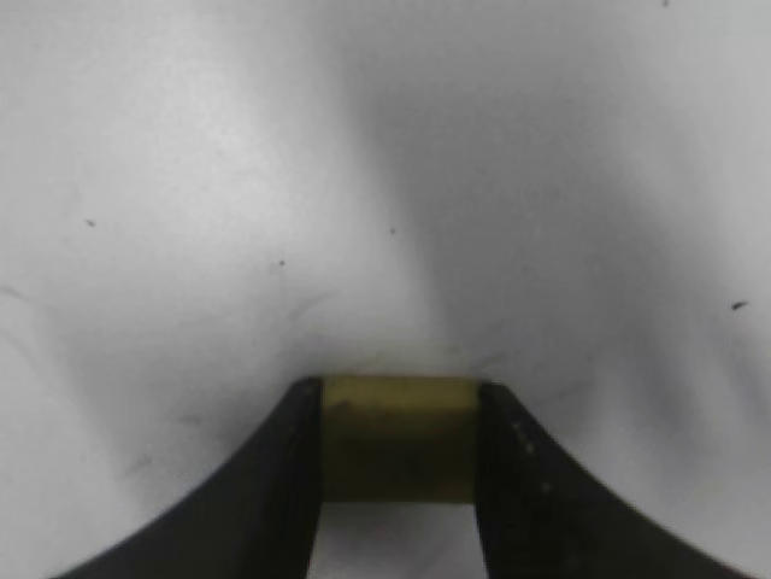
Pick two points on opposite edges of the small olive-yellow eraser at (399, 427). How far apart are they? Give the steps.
Real size ≈ 2.4 cm
Edges: (399, 501), (400, 376)
Size in the image = sqrt((400 - 399)^2 + (501 - 376)^2) = 125 px
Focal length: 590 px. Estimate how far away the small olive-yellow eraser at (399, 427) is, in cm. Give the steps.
Depth = focal length * real size / size in the image = 590 * 2.4 / 125 = 11.3 cm
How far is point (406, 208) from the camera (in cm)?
11.5
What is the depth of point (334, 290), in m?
0.12
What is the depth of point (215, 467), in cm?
12.8
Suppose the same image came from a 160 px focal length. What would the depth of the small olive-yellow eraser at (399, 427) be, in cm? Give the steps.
Depth = focal length * real size / size in the image = 160 * 2.4 / 125 = 3.1 cm
